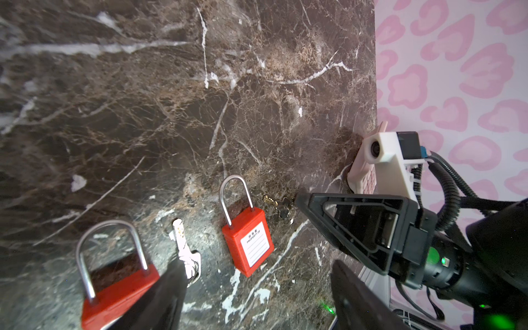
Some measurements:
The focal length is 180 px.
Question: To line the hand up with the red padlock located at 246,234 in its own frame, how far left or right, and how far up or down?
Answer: Shift 0.8 centimetres left and 3.9 centimetres down.

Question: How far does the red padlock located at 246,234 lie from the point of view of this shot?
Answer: That's 16.5 centimetres.

